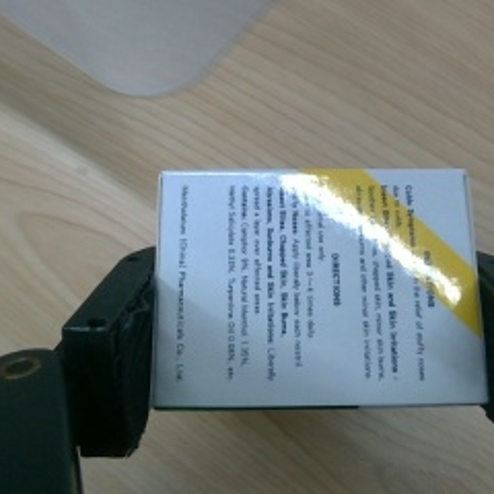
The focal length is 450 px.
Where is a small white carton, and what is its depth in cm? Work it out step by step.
Position in the image: (320, 313)
Edge pixels: (157, 290), (476, 286)
Apparent span = sqrt((476 - 157)^2 + (290 - 286)^2) = 319 px
Real span ≈ 6.1 cm
Depth = focal length * real span / apparent span = 450 * 6.1 / 319 = 8.6 cm
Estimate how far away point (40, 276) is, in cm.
15.1
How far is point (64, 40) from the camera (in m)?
0.180
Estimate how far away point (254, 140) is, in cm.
17.0
